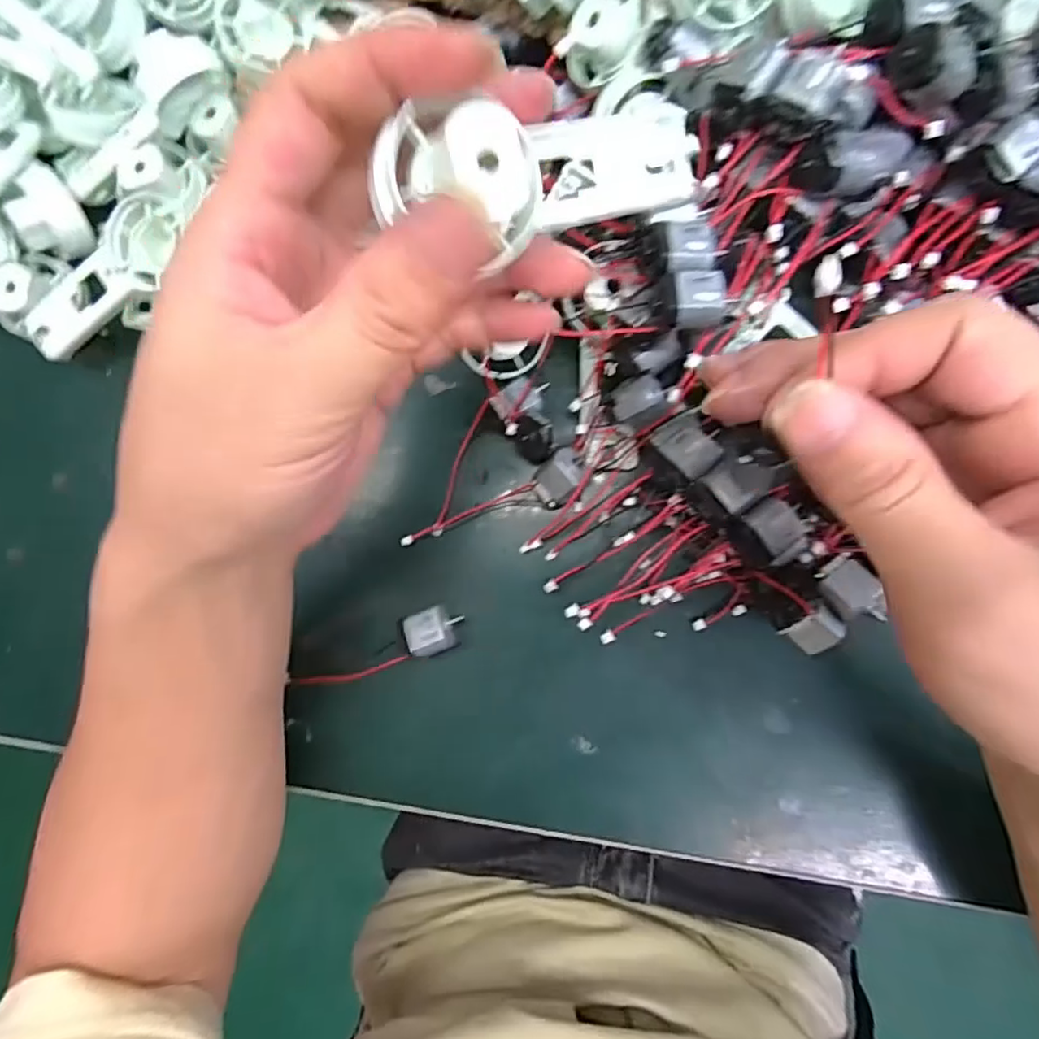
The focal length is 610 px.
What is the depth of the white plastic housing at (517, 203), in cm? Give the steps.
Edges: (368, 172), (698, 195)
Real size ≈ 8.5 cm
Size in pixels = √((698 - 368)² + (195 - 172)²) = 331 px
Depth = focal length · real size / size in pixels = 610 · 8.5 / 331 = 15.7 cm
